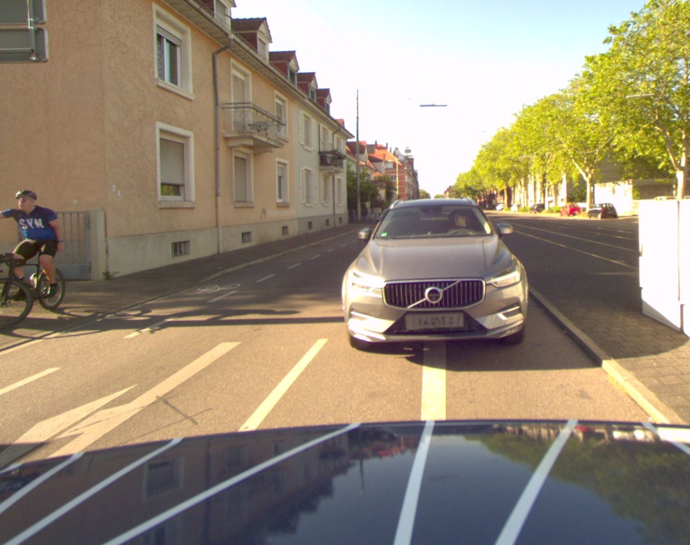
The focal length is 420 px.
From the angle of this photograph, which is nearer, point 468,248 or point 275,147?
point 468,248

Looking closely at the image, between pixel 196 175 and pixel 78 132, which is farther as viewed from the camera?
pixel 196 175

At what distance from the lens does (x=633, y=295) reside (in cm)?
627

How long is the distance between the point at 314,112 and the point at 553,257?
18173 mm

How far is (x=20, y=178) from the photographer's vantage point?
10669 millimetres

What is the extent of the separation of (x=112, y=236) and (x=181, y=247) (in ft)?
9.04

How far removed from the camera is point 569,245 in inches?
533

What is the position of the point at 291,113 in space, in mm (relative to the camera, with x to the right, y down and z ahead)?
(-2606, -8159, 21578)

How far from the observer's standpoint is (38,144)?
10.5 metres

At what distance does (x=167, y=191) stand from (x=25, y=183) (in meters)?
3.11

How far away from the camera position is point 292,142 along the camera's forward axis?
21922 mm

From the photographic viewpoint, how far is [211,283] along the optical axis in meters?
10.8

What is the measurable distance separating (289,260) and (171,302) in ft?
19.3

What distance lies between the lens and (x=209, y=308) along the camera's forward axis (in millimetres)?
8255

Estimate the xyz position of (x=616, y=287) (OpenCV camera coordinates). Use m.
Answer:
(4.82, 0.32, 6.80)

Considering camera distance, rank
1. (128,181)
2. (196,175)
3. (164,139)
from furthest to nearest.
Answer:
(196,175) → (164,139) → (128,181)

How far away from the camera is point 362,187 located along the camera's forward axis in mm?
39533

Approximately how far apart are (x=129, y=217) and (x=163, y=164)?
2180 millimetres

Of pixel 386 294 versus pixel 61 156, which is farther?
pixel 61 156

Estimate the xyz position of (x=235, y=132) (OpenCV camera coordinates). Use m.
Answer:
(-3.97, -5.33, 16.46)

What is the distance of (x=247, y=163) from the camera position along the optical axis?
17.4 metres

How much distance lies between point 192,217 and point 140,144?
2.85m

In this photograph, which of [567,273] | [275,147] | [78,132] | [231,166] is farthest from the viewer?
[275,147]
